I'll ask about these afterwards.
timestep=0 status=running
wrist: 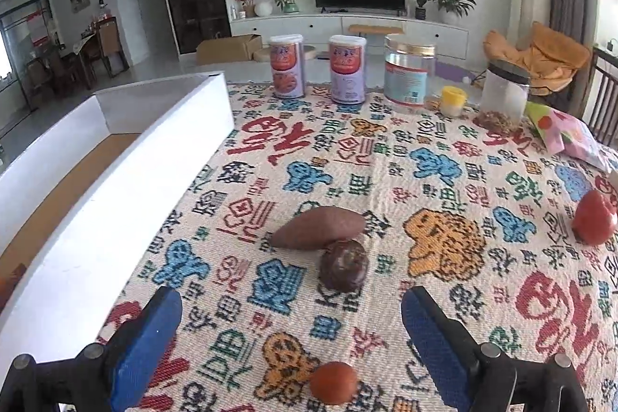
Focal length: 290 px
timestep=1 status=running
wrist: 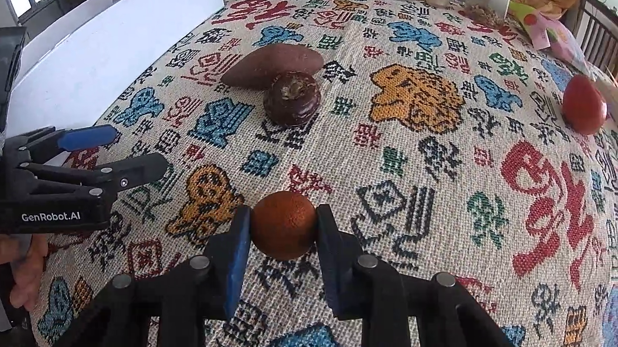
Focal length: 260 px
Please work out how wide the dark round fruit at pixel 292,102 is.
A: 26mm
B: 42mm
B

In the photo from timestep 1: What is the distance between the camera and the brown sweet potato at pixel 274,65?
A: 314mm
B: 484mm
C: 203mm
C

